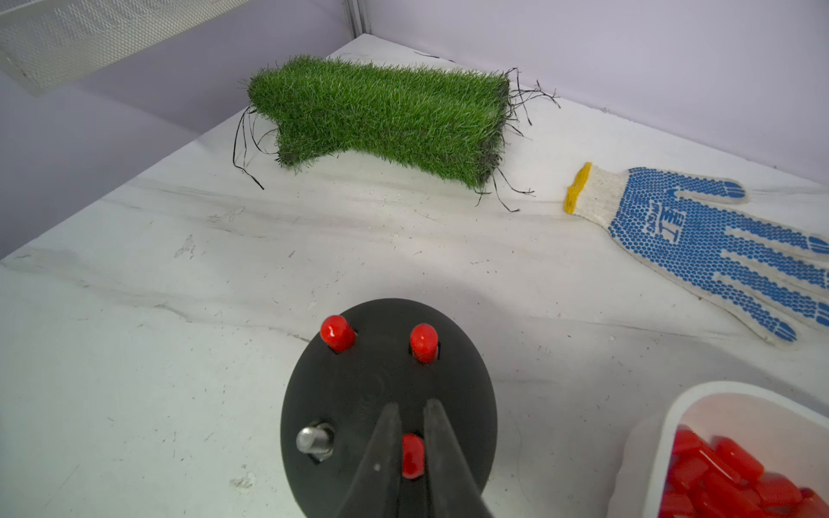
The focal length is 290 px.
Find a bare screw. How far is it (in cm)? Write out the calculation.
Position in the image: (314, 438)
Endpoints: (297, 448), (333, 439)
Span in pixels = √((333 - 297)² + (448 - 439)²) = 37 px
Real span ≈ 1.3 cm
Distance from the camera = focal length · real span / span in pixels = 290 · 1.3 / 37 = 10.2 cm
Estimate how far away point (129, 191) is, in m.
0.39
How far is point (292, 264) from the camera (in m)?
0.30
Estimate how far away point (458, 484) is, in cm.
6.2
